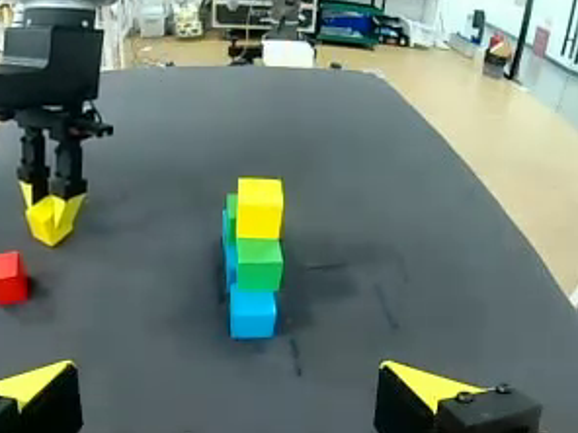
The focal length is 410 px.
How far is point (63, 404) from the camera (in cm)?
9.3
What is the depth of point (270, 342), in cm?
29.1
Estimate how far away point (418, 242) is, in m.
0.38
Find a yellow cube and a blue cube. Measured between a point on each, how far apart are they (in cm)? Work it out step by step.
Yellow cube: at (258, 219), depth ≈ 27.5 cm
Blue cube: at (254, 307), depth ≈ 27.7 cm
Gap across the image ≈ 6.0 cm
Depth gap = 27.7 - 27.5 = 0.2 cm
Total distance = √(gap across the image² + depth gap²) = √(6.0² + 0.2²) = 6.0 cm
